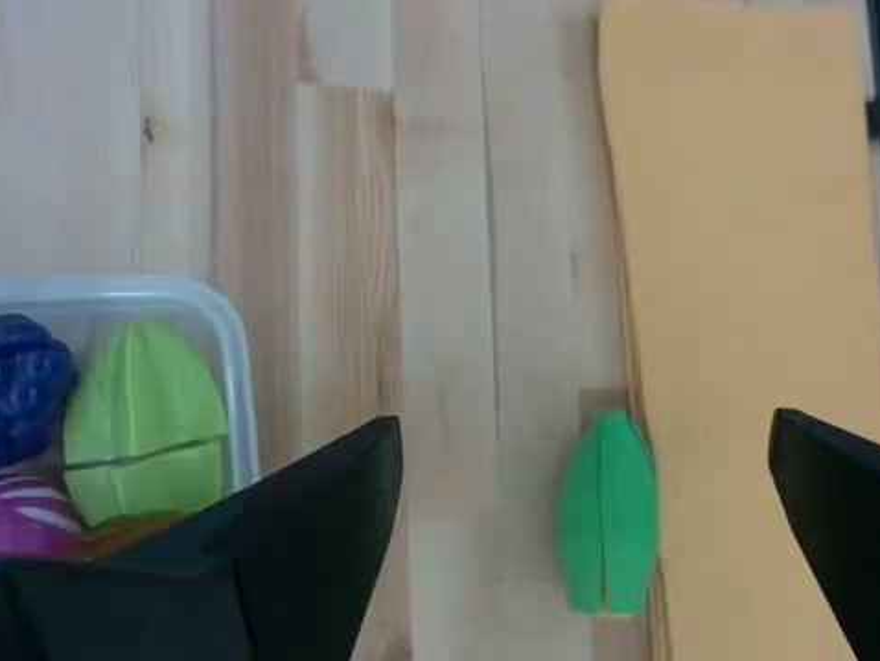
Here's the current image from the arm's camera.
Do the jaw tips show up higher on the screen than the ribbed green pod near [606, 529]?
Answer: yes
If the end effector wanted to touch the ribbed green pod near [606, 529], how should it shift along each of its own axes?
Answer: right 2.3 cm, down 10.9 cm, forward 11.5 cm
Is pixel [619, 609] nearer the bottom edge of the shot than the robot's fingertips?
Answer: yes
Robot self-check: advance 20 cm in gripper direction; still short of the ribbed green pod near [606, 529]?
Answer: no
